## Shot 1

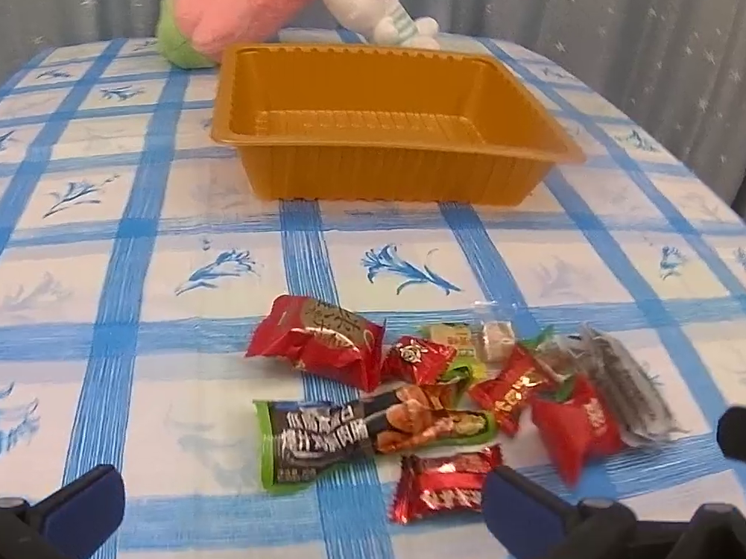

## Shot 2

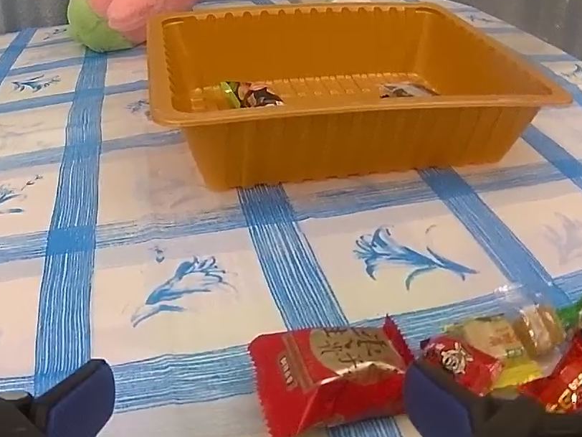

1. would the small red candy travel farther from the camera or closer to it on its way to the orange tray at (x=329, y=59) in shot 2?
Farther.
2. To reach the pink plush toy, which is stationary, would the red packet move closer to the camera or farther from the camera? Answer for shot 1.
Farther.
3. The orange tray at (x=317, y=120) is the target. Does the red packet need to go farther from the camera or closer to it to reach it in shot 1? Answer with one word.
Farther.
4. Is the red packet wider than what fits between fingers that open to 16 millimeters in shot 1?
Yep.
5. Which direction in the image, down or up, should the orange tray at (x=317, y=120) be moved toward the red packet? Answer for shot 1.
Down.
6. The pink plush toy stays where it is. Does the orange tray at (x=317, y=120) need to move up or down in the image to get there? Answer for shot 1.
Up.
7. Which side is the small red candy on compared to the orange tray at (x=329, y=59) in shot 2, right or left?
Right.
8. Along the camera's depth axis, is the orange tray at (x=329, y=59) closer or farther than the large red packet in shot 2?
Farther.
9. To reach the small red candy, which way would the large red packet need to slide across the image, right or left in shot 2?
Right.
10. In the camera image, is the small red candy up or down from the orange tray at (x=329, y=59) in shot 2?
Down.
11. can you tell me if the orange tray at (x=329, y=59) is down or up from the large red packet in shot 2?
Up.
